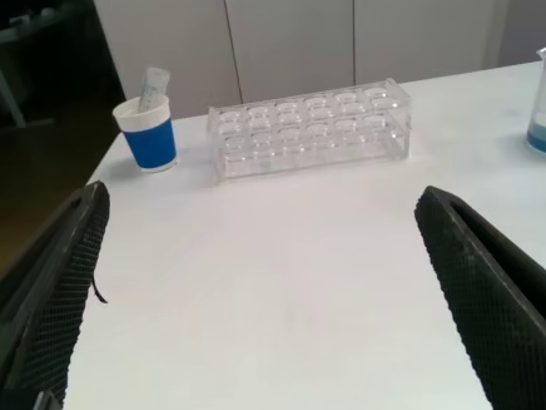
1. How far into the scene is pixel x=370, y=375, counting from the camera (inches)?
roughly 11 in
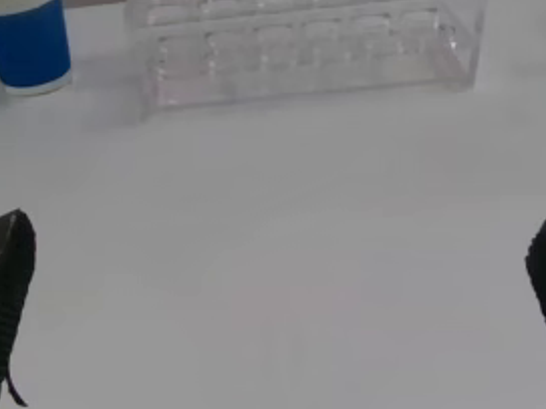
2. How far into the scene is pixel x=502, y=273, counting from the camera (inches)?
roughly 13 in
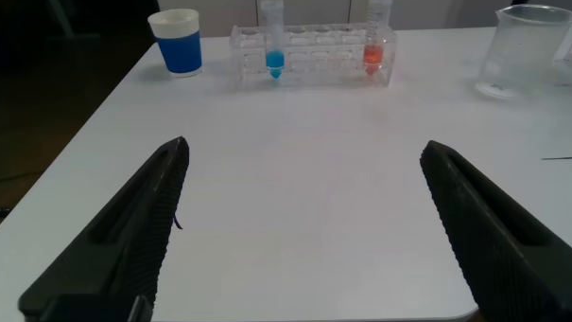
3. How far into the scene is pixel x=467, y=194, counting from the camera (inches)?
roughly 3 in
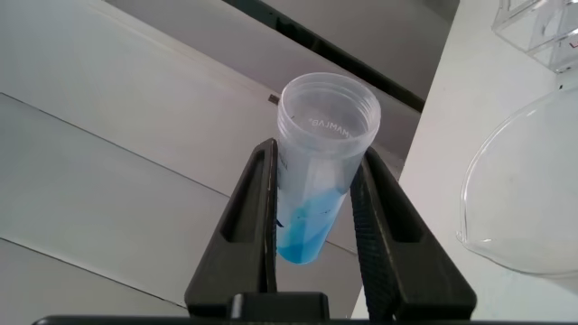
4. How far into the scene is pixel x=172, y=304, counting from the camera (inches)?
roughly 38 in
